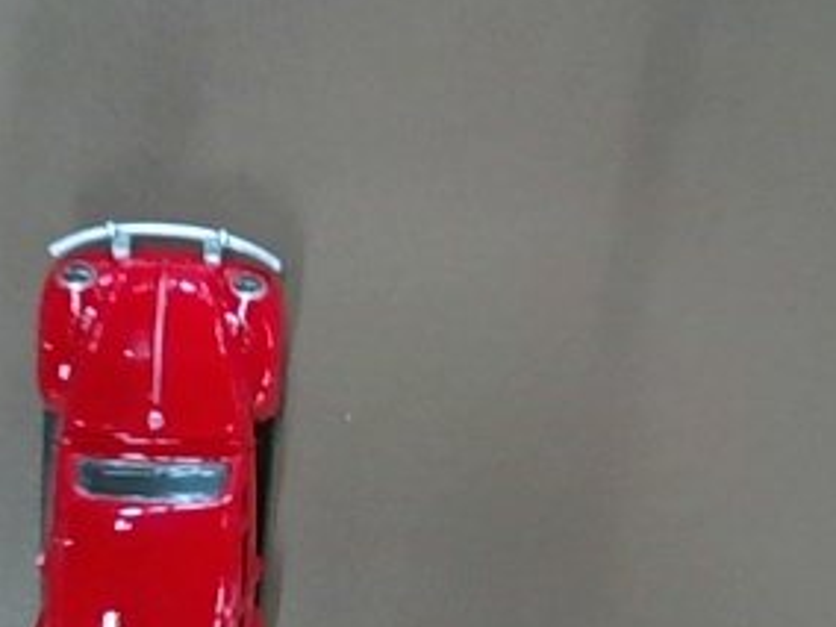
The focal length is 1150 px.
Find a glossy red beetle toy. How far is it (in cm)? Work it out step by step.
Location: (151, 540)
Edges: (46, 503), (267, 514)
Size in pixels = √((267 − 46)² + (514 − 503)²) = 221 px
Actual size ≈ 4.1 cm
Distance = focal length × actual size ÷ size in pixels = 1150 × 4.1 ÷ 221 = 21.3 cm
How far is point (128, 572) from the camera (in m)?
0.204
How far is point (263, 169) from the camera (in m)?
0.225
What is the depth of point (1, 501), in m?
0.232
